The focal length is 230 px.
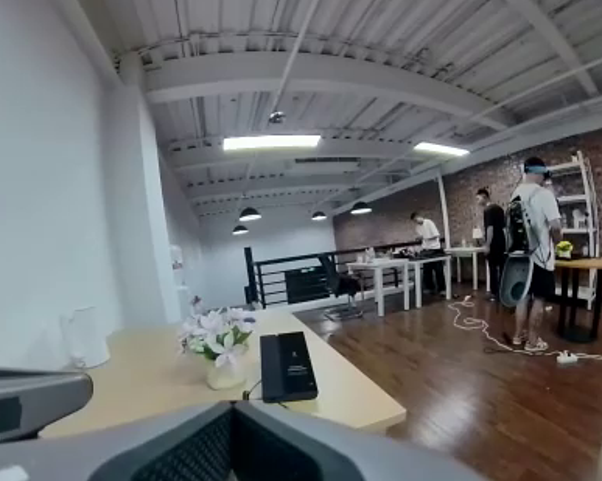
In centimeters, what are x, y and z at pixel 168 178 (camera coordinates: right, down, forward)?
(-204.0, -108.0, 337.1)

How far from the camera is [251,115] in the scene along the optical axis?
3096 millimetres

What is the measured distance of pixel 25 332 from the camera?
0.377 metres

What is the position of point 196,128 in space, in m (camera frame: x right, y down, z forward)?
(-1.360, -1.628, 3.005)

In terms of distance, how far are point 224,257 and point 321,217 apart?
94.77 inches

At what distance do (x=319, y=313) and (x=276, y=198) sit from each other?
9.261ft

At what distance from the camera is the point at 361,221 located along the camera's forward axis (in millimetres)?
6011

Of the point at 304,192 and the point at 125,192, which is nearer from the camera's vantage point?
the point at 125,192

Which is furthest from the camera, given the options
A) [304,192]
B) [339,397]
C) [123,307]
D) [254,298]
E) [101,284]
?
[304,192]

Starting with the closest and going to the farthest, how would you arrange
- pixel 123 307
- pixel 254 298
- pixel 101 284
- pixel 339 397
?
pixel 339 397 → pixel 101 284 → pixel 123 307 → pixel 254 298

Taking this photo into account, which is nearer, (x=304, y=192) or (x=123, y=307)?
(x=123, y=307)

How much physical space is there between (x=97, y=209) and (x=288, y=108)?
109.72 inches

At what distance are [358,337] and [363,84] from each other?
267.1cm

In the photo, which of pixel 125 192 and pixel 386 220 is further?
pixel 386 220

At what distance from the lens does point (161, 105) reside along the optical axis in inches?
89.09

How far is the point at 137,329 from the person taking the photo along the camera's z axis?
102.2 centimetres

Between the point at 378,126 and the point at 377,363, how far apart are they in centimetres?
373.4

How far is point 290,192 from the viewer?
5.359 meters

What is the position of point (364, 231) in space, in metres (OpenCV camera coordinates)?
(1.544, -0.241, 5.903)

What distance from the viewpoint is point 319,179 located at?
5.386m

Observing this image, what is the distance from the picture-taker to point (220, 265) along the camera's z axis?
4.796 m

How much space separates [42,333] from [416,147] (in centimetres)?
447.9

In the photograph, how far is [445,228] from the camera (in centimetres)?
498.0
